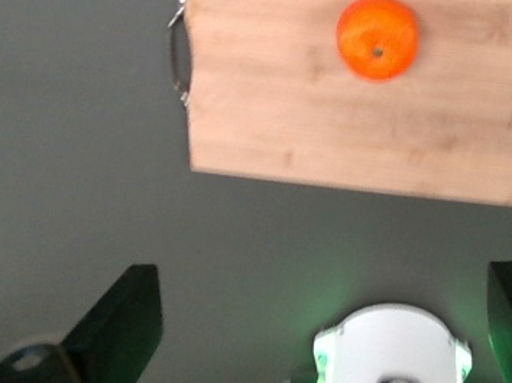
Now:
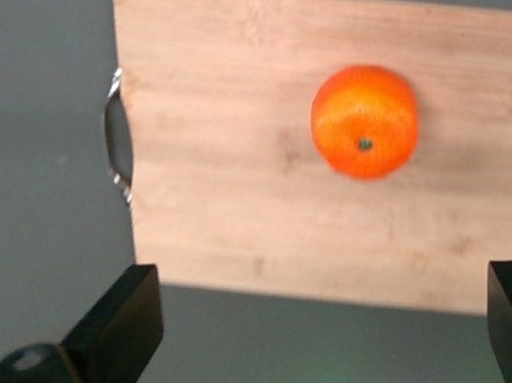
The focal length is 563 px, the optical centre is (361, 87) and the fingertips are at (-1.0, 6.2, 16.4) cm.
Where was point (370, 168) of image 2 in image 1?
[381, 71]
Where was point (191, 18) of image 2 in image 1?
out of view
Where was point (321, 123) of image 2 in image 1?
[344, 36]
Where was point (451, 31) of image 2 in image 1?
out of view
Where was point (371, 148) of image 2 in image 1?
[382, 55]
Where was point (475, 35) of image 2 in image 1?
out of view
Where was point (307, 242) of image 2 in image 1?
[327, 138]
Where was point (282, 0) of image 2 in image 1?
out of view
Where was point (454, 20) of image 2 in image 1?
out of view
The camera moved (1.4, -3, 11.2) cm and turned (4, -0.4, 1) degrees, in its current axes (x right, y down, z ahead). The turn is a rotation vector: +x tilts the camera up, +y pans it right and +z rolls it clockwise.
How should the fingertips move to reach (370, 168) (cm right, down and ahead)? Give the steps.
Match in image 1: (381, 71)
Lens distortion: small
Corrected for the turn = (381, 71) rotated by (-4, 0.4, -1) degrees = (385, 110)
Parallax in y = 110 - 168 = -58 px
Pixels from centre = 110 - 87 = 23 px
Depth = (focal length * move down - pixels from centre * move ahead) / parallax = (563 * (-3) - 23 * 11.2) / (-58) = (-1689 - 257.6) / (-58) = -1946.6 / (-58) = 33.6 cm
Right of the camera = (x - centre x) * depth / focal length = (370 - 361) * 33.6 / 563 = 0.5 cm
Down from the camera = (y - centre y) * depth / focal length = (168 - 87) * 33.6 / 563 = 4.8 cm
From the fingertips = (right, down, depth) - fingertips = (0.5, 4.8, 33.6) - (-1.0, 6.2, 16.4) = (1.5, -1.4, 17.2) cm
Between the fingers? no
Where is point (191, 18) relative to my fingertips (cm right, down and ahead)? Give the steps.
Match in image 1: out of view, so can't triangulate
Depth: about 36.4 cm
Right of the camera = (x - centre x) * depth / focal length = (191 - 361) * 36.4 / 563 = -11.0 cm
Down from the camera = (y - centre y) * depth / focal length = (18 - 87) * 36.4 / 563 = -4.5 cm
From the fingertips = (right, down, depth) - fingertips = (-11.0, -4.5, 36.4) - (-1.0, 6.2, 16.4) = (-10.0, -10.7, 20.0) cm
Between the fingers? no
